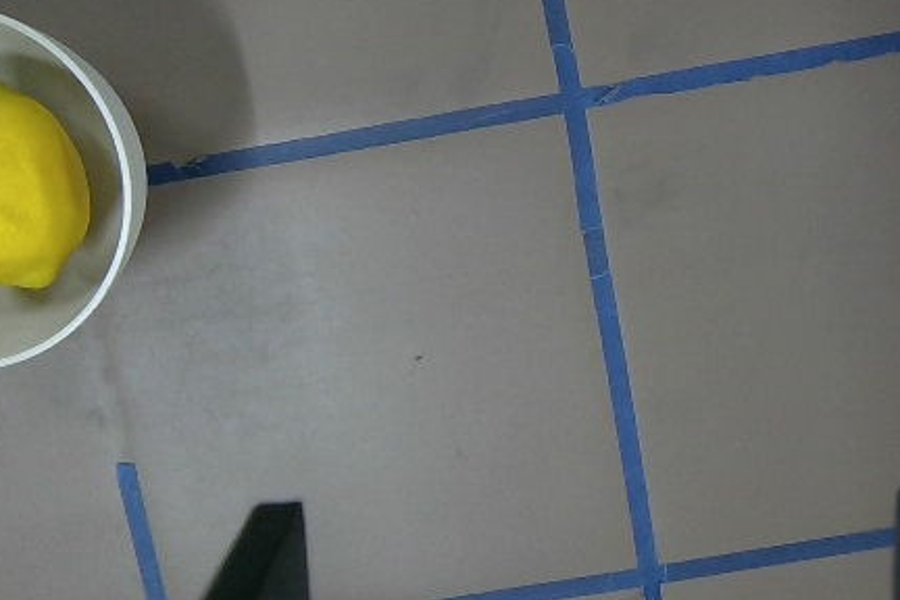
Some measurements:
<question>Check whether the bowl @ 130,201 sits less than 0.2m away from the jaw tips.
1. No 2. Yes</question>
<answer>1</answer>
